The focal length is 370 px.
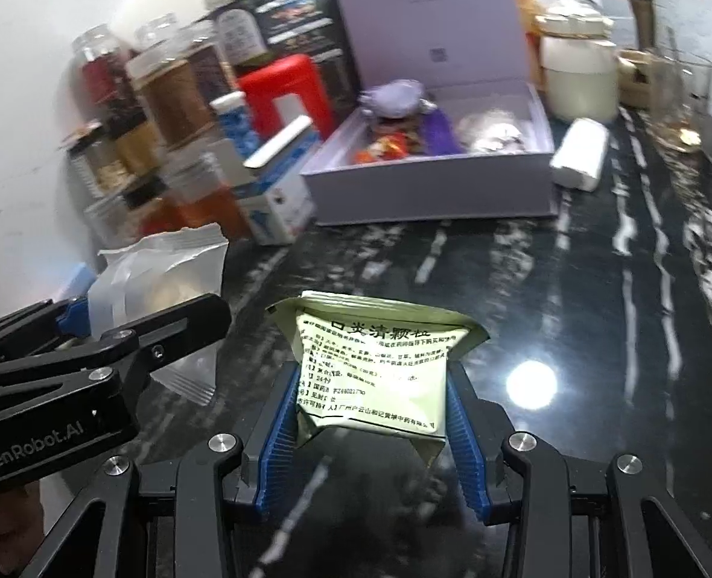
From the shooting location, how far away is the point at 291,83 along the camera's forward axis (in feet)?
1.192

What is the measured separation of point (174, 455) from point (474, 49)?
0.513 metres

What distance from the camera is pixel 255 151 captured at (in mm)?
357

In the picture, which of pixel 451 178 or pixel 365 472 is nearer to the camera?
pixel 365 472

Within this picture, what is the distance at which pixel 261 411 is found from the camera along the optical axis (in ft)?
0.292

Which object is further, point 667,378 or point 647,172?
point 647,172

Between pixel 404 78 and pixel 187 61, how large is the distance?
0.896 ft

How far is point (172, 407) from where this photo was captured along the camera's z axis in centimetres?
24.7

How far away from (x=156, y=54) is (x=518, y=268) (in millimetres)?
360

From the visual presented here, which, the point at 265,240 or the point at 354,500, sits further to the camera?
the point at 265,240

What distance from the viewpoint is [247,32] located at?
0.337 meters

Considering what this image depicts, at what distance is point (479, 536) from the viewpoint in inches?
5.34

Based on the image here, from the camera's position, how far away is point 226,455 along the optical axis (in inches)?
2.84

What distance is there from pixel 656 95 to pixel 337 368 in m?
0.439

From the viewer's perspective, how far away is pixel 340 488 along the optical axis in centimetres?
17.4

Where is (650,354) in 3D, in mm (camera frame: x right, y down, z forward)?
(169, 40, 162)

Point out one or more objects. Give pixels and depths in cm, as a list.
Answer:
- crumpled pale green packet (381, 361): 11.5 cm

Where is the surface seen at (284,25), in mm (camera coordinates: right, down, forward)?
(-102, -354, 404)
